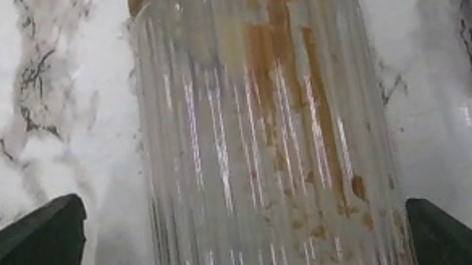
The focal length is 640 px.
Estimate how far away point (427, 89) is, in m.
0.167
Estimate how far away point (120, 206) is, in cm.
16.7
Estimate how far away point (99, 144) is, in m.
0.173
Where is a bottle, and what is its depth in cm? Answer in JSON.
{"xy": [285, 243], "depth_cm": 11.3}
